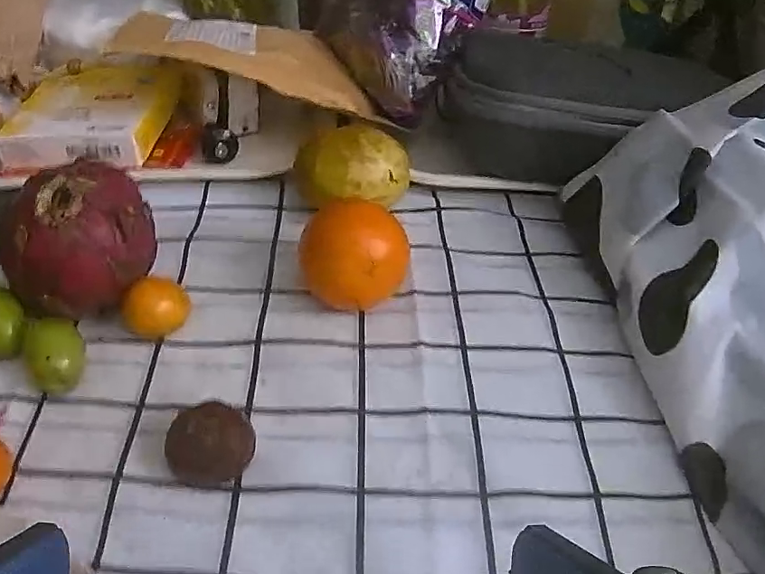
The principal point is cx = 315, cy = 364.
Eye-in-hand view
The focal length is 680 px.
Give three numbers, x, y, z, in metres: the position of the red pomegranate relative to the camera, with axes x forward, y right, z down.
(0.284, -0.093, -0.052)
